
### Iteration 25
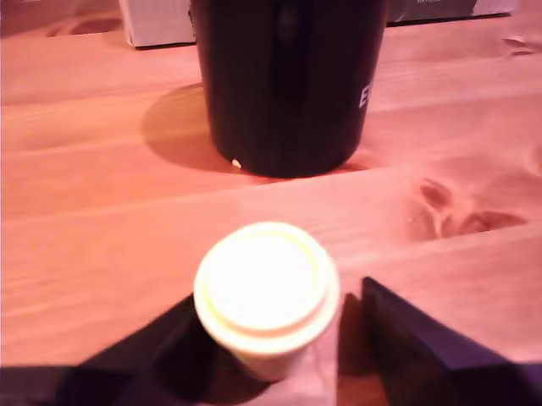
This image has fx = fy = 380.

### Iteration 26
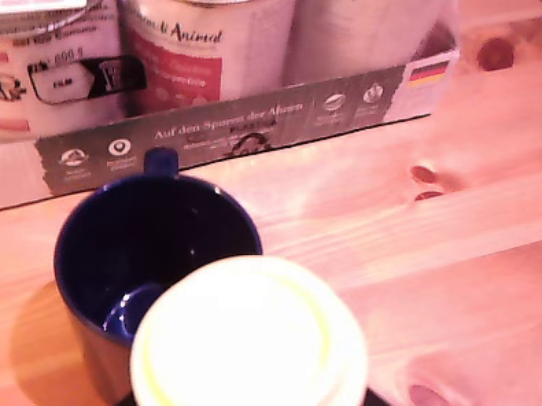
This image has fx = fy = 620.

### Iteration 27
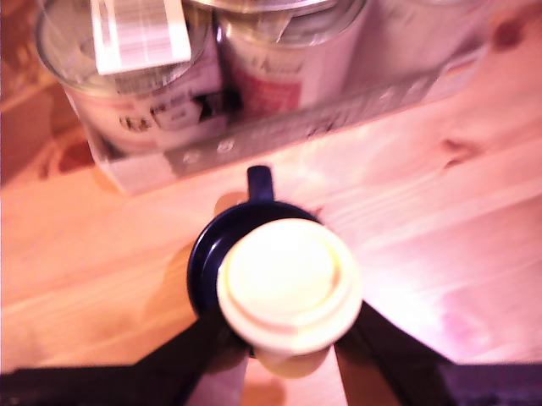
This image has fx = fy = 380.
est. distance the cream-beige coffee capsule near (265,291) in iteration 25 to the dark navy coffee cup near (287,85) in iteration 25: 8.8 centimetres
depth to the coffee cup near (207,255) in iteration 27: 20.9 centimetres
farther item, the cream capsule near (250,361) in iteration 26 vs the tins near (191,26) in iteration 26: the tins
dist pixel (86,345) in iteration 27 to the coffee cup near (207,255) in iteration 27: 13.5 centimetres
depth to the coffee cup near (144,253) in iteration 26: 30.0 centimetres
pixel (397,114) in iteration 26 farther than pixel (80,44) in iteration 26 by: 13.2 centimetres
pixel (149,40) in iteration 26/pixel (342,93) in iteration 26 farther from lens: pixel (342,93) in iteration 26
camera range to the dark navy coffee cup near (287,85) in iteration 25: 14.6 centimetres
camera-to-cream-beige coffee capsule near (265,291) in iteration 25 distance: 8.8 centimetres
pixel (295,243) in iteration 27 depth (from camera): 9.6 centimetres
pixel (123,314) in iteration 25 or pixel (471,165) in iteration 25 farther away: pixel (471,165) in iteration 25
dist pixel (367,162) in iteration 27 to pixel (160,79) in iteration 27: 18.1 centimetres
